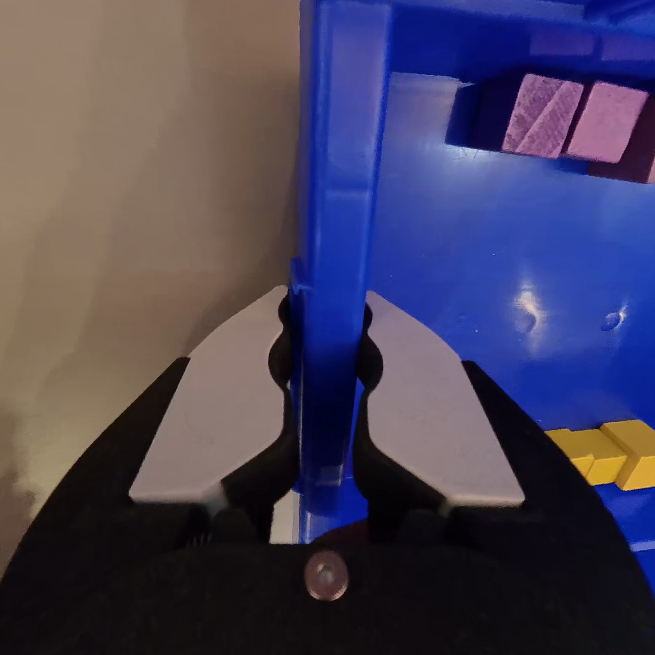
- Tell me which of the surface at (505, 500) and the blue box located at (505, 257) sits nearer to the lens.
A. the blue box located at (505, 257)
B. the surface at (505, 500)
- B.
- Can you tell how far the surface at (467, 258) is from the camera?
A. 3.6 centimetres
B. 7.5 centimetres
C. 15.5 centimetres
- C.
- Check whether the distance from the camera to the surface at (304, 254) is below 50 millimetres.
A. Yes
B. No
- B.
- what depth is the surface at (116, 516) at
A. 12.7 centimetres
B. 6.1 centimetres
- B.
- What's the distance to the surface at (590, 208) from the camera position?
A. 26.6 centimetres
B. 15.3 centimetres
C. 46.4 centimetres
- B.
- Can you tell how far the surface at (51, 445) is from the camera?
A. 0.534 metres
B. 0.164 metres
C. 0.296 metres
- B.
